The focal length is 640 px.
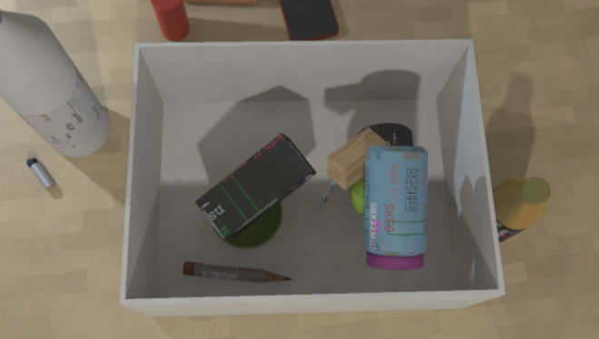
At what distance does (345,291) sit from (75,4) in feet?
1.897

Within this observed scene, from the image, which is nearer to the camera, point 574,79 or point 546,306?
point 546,306

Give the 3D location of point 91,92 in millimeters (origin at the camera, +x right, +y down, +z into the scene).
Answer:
(-265, -98, 809)

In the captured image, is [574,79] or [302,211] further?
[574,79]

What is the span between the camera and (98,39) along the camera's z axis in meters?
0.930

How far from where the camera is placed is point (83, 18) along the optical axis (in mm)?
940

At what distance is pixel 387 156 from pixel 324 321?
26.5 centimetres

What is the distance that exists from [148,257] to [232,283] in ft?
0.383

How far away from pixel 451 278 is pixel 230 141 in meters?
0.352

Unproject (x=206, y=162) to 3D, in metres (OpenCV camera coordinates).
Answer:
(-0.128, -0.010, 0.877)

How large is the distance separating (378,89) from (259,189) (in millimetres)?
243

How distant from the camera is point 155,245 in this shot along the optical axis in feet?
2.700

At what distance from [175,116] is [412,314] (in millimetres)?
419

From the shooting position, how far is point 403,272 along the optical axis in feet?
2.757

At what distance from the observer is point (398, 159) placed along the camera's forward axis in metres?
0.667

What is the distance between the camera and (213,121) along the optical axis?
895 millimetres

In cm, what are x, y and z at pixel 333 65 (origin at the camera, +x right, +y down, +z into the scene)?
(4.3, -13.2, 80.3)

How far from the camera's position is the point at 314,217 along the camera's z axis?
859 millimetres

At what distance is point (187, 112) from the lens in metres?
0.898

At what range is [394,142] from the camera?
81.5cm
